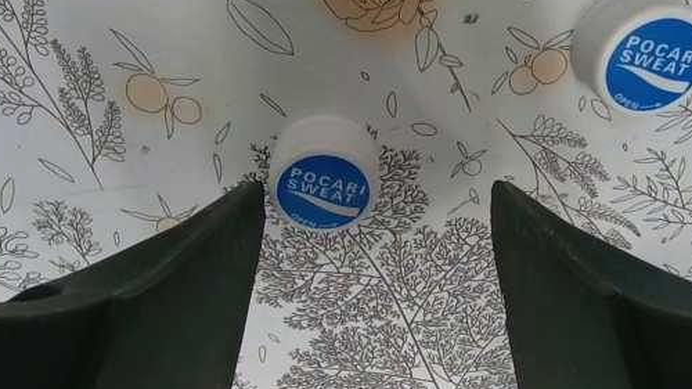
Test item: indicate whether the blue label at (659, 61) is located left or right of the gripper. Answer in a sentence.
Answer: Aligning the TCP with the blue label at (659, 61) requires a shift to the right.
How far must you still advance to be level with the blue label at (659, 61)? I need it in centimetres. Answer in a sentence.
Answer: The axial distance from the jaws to the blue label at (659, 61) is 1.3 cm.
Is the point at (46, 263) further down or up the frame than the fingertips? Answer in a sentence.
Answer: In the frame, the point at (46, 263) appears further down.
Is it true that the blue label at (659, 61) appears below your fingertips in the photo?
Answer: No.
